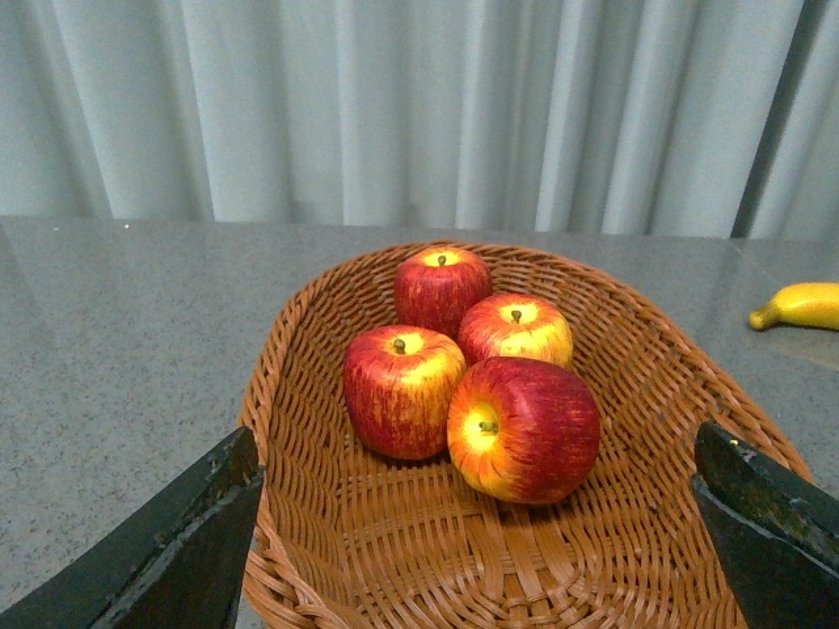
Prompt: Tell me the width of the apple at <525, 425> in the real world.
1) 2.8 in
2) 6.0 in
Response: 1) 2.8 in

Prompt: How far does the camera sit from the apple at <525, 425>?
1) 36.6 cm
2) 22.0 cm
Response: 2) 22.0 cm

